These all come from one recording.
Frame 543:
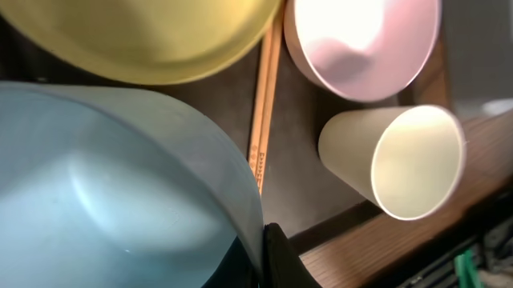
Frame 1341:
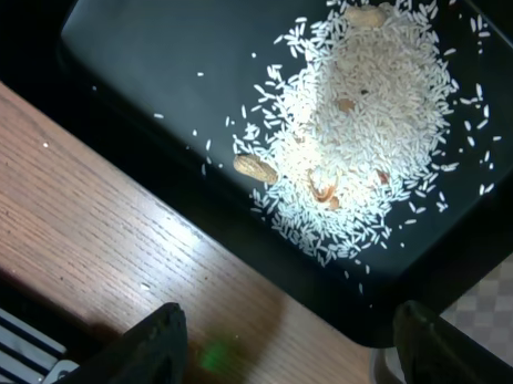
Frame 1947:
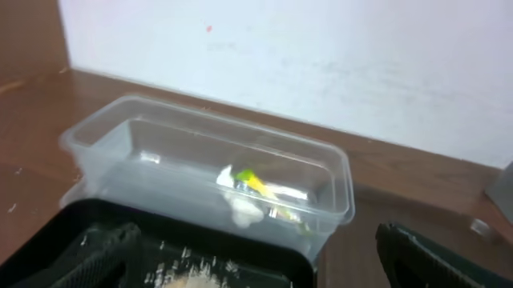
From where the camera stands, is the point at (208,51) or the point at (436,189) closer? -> The closer one is the point at (436,189).
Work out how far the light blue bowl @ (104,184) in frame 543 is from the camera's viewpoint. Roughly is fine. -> About 126 mm.
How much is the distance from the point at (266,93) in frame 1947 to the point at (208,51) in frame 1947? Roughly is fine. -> Estimated: 161 mm.
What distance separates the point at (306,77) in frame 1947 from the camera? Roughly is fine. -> Roughly 580 mm from the viewpoint.
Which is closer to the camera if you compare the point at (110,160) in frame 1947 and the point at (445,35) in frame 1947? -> The nearer one is the point at (110,160) in frame 1947.
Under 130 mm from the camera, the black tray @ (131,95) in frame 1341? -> nope
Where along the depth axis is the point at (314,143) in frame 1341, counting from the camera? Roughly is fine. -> Roughly 205 mm from the viewpoint.
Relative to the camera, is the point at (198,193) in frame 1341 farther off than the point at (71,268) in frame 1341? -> nope
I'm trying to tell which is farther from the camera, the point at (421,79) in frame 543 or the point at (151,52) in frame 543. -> I'd go with the point at (421,79) in frame 543.
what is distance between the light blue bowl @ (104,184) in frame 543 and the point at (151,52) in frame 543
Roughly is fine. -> roughly 100 mm
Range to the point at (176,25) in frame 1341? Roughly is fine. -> I'd estimate 199 mm.
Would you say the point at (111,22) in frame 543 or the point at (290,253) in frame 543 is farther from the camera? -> Looks like the point at (111,22) in frame 543.
